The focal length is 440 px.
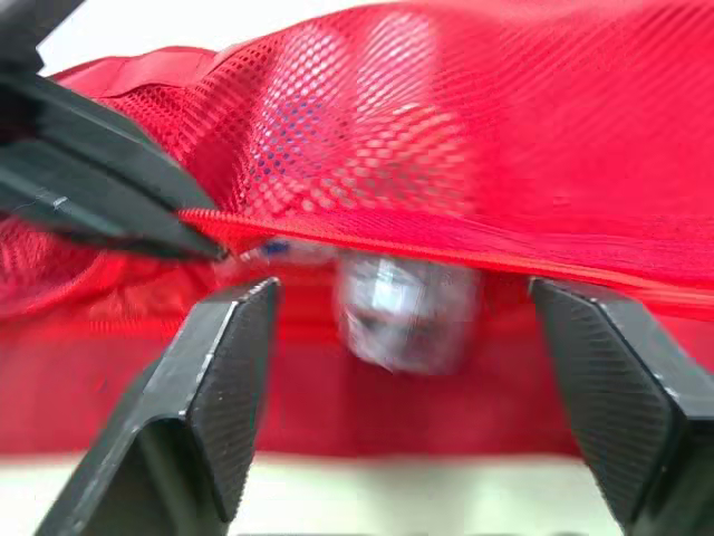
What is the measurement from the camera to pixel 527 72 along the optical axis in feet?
0.452

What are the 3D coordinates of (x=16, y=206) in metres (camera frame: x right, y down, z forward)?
(-0.080, -0.014, 0.101)

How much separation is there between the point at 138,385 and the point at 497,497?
0.290 feet

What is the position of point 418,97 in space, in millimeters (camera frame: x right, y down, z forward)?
(18, -51, 130)

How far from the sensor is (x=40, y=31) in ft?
0.399

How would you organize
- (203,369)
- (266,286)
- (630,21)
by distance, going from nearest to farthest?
(203,369)
(266,286)
(630,21)

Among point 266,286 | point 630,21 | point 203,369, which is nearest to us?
point 203,369

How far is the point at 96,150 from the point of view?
107mm

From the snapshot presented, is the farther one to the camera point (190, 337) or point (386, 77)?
point (386, 77)

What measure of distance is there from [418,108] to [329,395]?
0.086 metres

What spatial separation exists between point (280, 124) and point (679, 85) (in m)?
0.120

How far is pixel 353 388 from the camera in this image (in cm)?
11.9

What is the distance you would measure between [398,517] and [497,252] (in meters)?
0.071

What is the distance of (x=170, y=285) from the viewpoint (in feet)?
0.481

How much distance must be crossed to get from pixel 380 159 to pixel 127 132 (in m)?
0.066

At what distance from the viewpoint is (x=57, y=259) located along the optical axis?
0.509 feet

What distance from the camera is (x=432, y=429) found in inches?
4.45

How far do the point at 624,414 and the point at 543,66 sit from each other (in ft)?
0.375

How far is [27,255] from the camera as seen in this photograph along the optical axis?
0.156 metres

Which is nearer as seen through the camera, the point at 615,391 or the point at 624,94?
the point at 615,391

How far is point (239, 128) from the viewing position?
5.89 inches

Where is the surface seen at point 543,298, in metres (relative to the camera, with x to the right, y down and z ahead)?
(0.039, 0.007, 0.092)

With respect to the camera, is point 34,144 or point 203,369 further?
point 34,144
